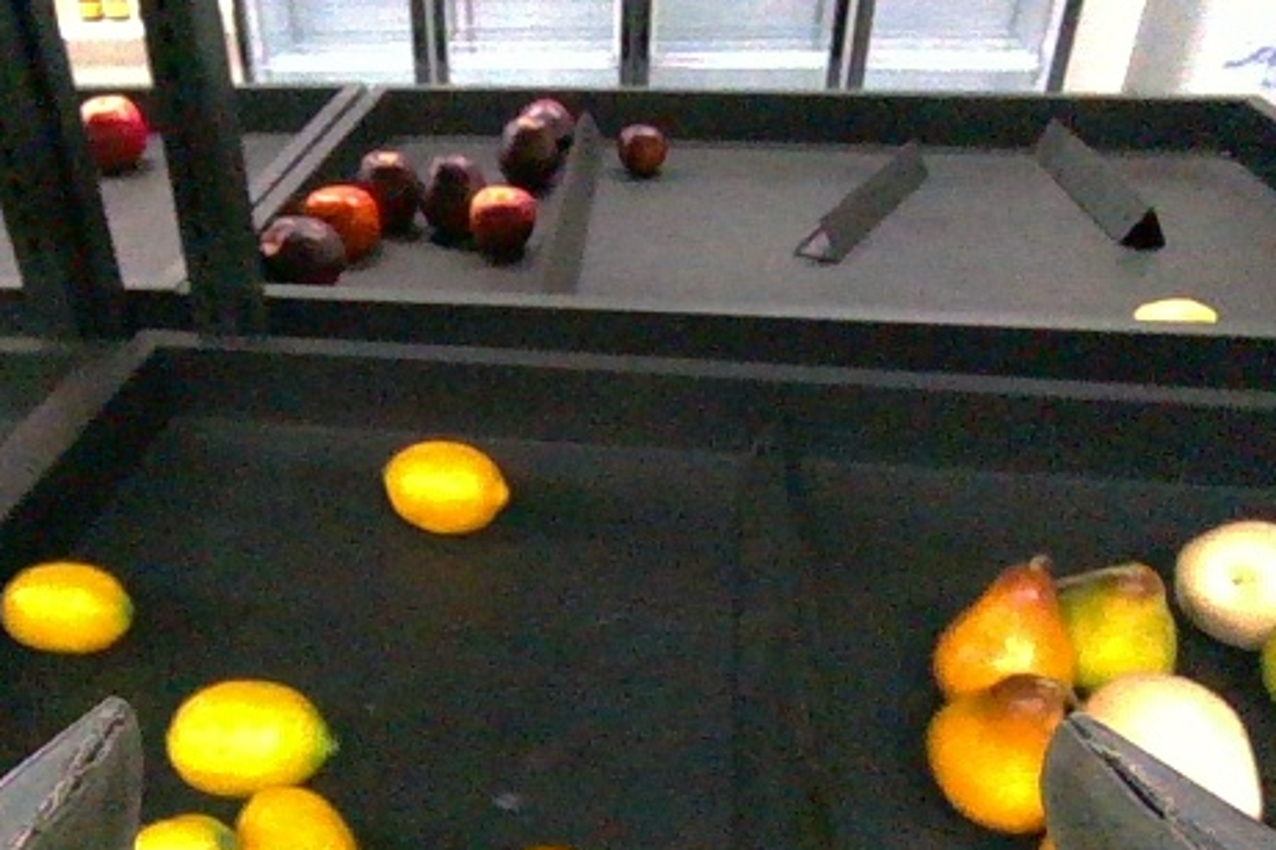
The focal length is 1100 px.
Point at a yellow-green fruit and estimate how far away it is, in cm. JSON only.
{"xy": [1117, 605], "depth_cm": 61.3}
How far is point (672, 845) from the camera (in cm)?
57.9
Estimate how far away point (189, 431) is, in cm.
94.3
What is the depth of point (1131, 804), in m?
0.09
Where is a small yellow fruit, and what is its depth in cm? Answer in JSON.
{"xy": [62, 605], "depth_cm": 69.1}
